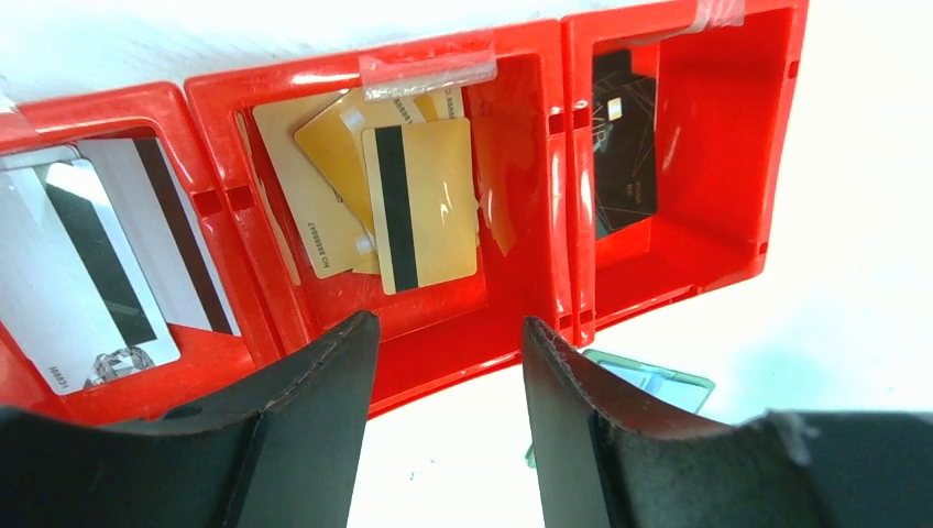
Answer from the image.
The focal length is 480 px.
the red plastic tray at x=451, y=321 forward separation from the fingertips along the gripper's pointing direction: 3 in.
